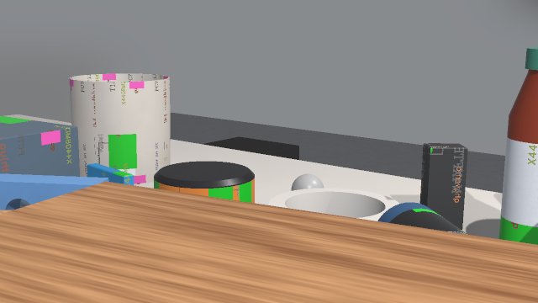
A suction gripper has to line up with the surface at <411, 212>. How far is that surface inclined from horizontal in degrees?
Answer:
14
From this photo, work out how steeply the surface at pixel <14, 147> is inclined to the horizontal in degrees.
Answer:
90
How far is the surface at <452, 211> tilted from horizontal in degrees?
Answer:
90
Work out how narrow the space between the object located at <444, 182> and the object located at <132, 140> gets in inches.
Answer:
10.6
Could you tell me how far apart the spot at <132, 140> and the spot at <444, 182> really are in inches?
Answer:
11.8
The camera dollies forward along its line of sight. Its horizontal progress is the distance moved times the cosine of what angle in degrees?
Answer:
11
